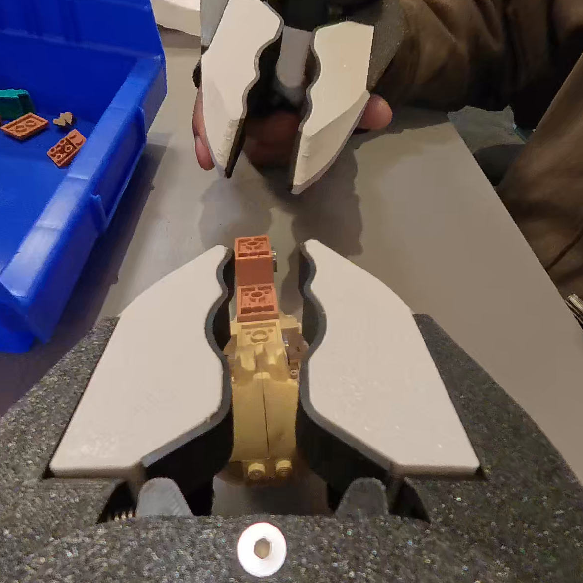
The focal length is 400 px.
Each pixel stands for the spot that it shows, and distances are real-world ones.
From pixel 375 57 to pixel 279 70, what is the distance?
5.9cm

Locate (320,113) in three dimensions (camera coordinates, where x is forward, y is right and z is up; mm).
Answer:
(163, 11, 73)

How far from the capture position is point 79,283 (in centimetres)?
19.5

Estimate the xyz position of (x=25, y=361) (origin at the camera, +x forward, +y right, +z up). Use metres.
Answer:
(0.166, -0.116, -0.030)

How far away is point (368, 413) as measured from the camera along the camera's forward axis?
73mm

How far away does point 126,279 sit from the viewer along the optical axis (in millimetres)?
202

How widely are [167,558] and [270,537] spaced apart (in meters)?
0.013

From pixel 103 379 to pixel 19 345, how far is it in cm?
10.3

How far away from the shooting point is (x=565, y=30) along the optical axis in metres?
0.325

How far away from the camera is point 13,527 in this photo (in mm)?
54

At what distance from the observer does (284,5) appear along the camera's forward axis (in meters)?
0.192

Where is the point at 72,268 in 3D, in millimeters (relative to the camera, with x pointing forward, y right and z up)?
(159, -91, 10)

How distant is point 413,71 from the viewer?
0.337m

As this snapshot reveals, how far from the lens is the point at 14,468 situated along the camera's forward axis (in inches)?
2.41

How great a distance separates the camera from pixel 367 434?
0.069 meters
